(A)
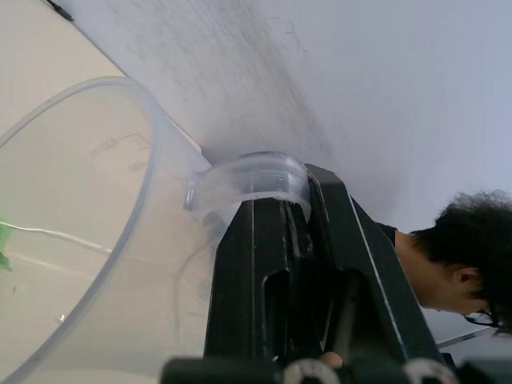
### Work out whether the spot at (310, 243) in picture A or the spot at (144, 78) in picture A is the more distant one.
spot at (144, 78) in picture A

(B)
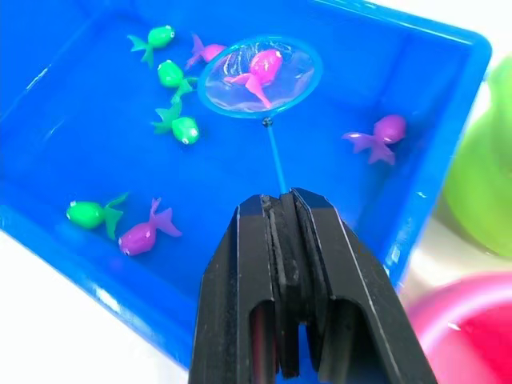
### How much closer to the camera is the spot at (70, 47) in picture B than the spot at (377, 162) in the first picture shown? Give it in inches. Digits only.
24.1

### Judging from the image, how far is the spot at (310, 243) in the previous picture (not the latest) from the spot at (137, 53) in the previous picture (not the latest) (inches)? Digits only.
22.9

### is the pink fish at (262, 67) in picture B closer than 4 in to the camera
No

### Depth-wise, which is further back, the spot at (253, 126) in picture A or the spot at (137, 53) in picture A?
spot at (253, 126) in picture A

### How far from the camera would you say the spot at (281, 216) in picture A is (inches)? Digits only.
2.6

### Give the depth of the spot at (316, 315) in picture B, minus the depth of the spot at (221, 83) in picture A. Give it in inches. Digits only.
-21.9

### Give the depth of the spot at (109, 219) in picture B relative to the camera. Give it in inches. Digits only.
8.2

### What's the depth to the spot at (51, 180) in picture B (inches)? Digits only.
9.1

